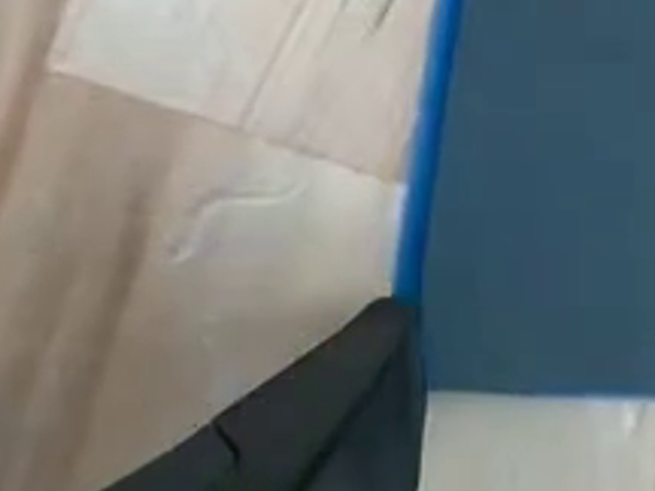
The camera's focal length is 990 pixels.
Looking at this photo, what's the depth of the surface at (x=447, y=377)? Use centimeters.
That's 11.9 centimeters.
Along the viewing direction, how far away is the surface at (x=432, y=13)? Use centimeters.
It's about 11.3 centimeters away.
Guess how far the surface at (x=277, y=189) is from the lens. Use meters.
Around 0.109 meters.
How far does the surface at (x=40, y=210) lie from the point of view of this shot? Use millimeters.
The camera is 102 millimeters from the surface at (x=40, y=210).
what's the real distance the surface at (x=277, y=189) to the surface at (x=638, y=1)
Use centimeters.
The distance is about 5.3 centimeters.
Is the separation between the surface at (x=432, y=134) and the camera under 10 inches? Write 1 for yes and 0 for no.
1
